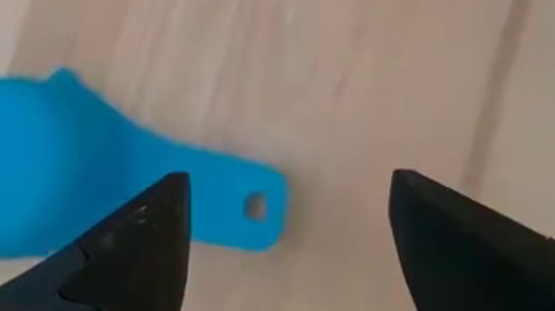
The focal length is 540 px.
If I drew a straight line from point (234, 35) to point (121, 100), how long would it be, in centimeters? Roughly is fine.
5
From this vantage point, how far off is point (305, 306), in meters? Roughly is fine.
0.20
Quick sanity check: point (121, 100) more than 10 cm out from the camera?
Yes
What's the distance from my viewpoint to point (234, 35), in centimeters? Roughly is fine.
20
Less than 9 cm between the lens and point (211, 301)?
No
